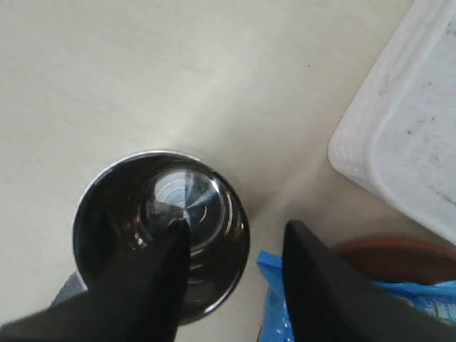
Prompt: Does the chip bag at (x=274, y=307) lie closer than 7 inches to the tips of the claw?
Response: yep

Prompt: What is the lateral distance, with direction, from the gripper tips to the steel cup at (x=179, y=193)? Use inches.
Response: left: 1.1

Prompt: In the direction the gripper is pointing, how far off is the steel cup at (x=179, y=193)? Use inches. Digits only.
Response: 2.9

